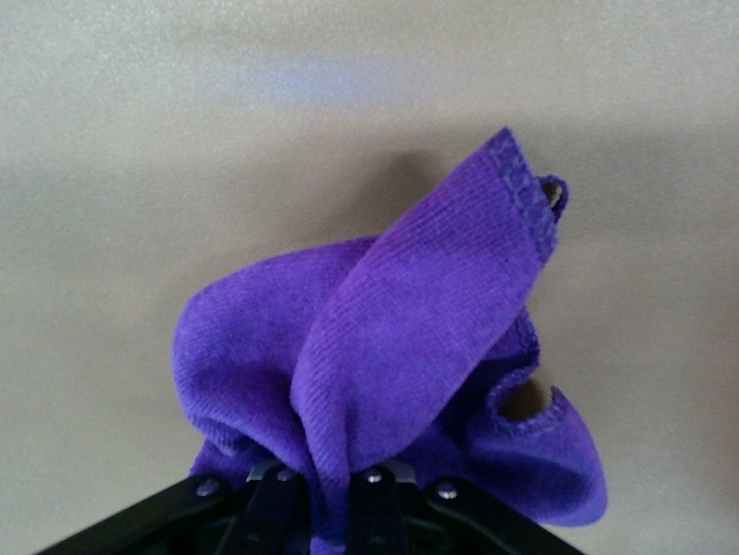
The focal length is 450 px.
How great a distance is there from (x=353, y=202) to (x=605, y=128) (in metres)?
0.07

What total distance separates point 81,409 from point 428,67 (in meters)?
0.16

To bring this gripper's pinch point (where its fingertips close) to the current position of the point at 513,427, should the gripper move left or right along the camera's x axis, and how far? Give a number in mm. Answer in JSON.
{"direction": "right", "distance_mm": 53}

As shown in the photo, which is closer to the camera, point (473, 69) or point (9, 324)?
point (473, 69)

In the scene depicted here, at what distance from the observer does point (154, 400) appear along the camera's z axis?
0.16 meters

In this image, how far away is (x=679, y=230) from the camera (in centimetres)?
13.3

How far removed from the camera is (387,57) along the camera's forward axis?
0.12m

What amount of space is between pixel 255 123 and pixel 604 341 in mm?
128

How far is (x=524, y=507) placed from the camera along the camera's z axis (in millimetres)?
141

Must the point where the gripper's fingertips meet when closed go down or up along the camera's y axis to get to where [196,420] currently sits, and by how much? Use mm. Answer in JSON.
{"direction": "up", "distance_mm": 21}

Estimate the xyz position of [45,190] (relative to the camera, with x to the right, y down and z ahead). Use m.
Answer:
(-0.097, -0.026, 0.131)

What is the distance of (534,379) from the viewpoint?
5.96 inches

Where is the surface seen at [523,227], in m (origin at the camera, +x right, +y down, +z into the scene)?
(0.037, -0.013, 0.109)

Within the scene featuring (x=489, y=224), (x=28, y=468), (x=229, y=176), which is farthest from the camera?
(x=28, y=468)

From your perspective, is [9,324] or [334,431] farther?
[9,324]

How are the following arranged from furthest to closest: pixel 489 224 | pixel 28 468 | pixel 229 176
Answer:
pixel 28 468 > pixel 229 176 > pixel 489 224

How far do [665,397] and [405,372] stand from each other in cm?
10.2

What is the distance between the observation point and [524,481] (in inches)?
5.49

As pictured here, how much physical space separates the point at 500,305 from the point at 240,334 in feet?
0.23

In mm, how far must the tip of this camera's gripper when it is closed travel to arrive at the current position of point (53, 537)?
131

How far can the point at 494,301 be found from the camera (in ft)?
0.37

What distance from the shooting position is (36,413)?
161 mm

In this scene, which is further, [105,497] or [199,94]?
[105,497]

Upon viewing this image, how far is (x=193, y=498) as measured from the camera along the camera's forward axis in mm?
106

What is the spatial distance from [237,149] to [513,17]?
0.267ft

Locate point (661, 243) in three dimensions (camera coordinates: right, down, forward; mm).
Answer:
(87, -11, 134)

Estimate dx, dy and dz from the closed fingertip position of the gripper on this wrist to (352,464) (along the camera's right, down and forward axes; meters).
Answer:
(0.006, -0.011, -0.047)
